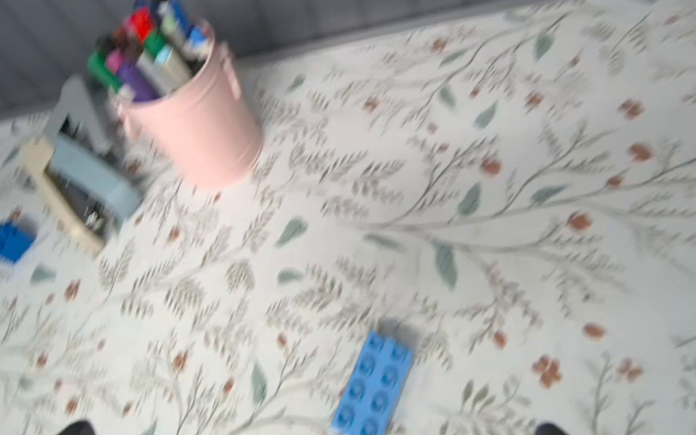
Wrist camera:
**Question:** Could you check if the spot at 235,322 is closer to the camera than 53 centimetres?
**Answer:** Yes.

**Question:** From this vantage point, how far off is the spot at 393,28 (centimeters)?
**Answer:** 47.8 centimetres.

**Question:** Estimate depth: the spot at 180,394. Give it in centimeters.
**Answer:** 33.2 centimetres.

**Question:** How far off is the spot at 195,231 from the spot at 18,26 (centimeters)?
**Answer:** 33.5 centimetres.

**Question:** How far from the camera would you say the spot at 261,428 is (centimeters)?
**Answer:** 31.1 centimetres.

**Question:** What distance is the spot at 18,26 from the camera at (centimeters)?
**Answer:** 47.3 centimetres.

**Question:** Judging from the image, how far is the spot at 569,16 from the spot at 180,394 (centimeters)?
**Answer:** 47.4 centimetres.

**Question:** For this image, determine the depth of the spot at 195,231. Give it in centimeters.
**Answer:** 40.0 centimetres.

